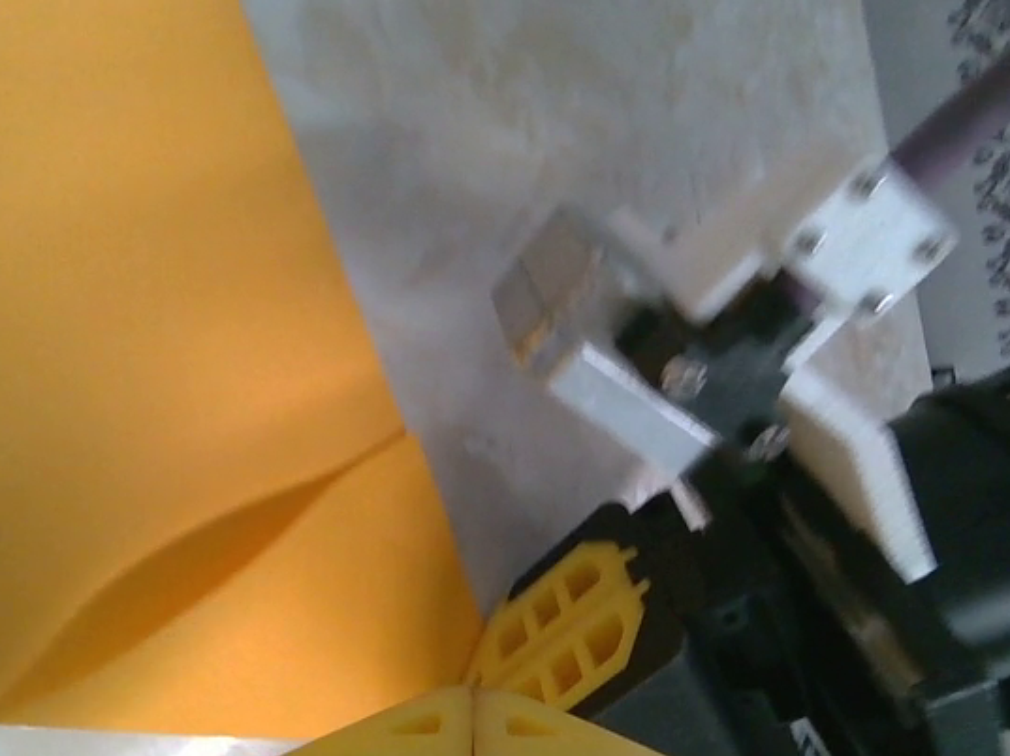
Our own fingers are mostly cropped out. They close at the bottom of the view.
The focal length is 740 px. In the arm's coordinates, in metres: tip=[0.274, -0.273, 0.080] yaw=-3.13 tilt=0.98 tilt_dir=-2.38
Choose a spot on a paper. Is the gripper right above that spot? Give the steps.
Paper: pixel (121, 339)
Where the gripper would land: (216, 673)
Error right in the image ≈ -0.022 m
Error up in the image ≈ 0.059 m
Image right, in the arm's axes = (cos(yaw), sin(yaw)) = (cos(-3.13), sin(-3.13)) = (-1.000, -0.012)
Image up, in the arm's axes = (-sin(yaw), cos(yaw)) = (0.012, -1.000)
Move = error right · image right + error up · image up = -0.022 · (-1.000, -0.012) + 0.059 · (0.012, -1.000) = (0.023, -0.059) m
Target = tip + move = (0.274, -0.273) + (0.023, -0.059) = (0.297, -0.332) m
Length of the move = √(0.023² + (-0.059)²) = 0.063 m
Lined up (within 0.02 m)? 0.063 ≥ 0.02, so no
